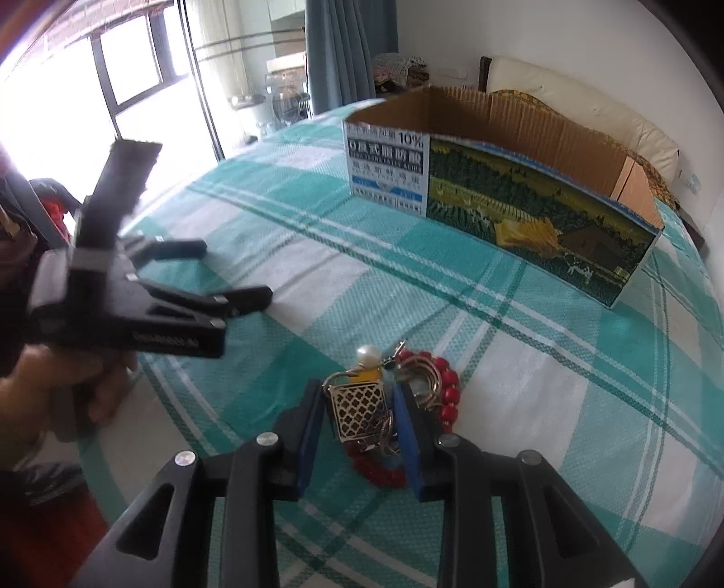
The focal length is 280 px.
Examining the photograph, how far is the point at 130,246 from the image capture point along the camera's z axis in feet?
0.547

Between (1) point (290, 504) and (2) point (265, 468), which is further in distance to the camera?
(1) point (290, 504)

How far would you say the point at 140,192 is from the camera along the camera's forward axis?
0.089 meters

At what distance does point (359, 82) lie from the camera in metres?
1.372

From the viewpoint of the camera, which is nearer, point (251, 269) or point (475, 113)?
point (251, 269)

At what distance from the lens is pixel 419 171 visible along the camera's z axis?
7.90 inches

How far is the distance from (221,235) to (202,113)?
59.69 inches

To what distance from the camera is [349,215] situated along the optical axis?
247 mm

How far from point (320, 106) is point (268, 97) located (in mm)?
1169

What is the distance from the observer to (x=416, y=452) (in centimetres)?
7.3

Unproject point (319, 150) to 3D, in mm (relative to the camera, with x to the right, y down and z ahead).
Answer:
(-55, -238, 357)

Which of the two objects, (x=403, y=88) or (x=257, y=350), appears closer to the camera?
(x=257, y=350)

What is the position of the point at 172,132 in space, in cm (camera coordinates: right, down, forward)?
(-173.1, -169.3, 175.9)

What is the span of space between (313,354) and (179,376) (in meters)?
0.097

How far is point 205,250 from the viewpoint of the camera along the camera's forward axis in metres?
0.232

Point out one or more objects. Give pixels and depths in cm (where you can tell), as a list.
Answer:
- red bead bracelet (446, 388)
- pearl (368, 354): 14.3 cm
- gold lattice pendant (359, 407): 11.4 cm

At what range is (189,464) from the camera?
0.059 meters

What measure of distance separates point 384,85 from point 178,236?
85.75 inches
